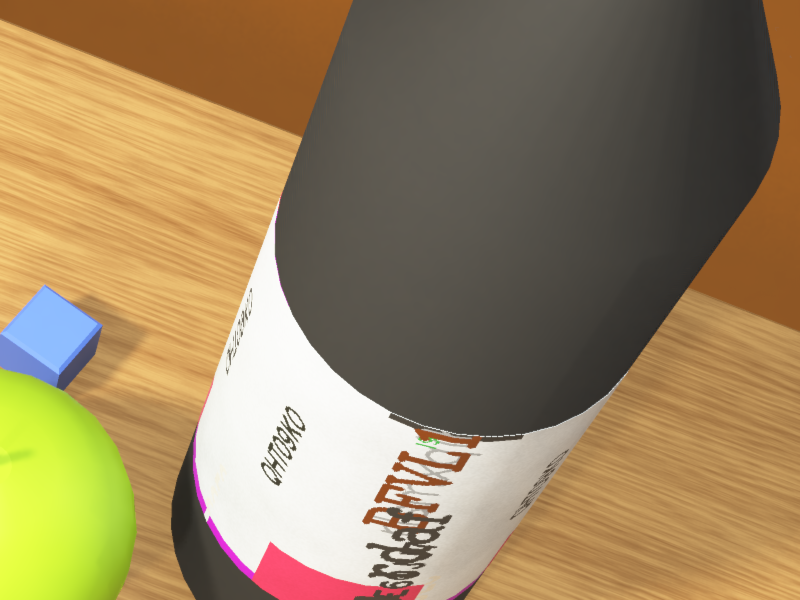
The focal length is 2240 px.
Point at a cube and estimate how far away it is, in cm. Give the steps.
Location: (49, 339)
Edges: (14, 319), (82, 367)
Size in pixels = √((82 − 14)² + (367 − 319)²) = 83 px
Actual size ≈ 2.5 cm
Depth = focal length × actual size ÷ size in pixels = 2240 × 2.5 ÷ 83 = 67.5 cm
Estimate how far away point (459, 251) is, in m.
0.423
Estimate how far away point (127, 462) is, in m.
0.630
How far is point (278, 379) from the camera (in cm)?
50.5
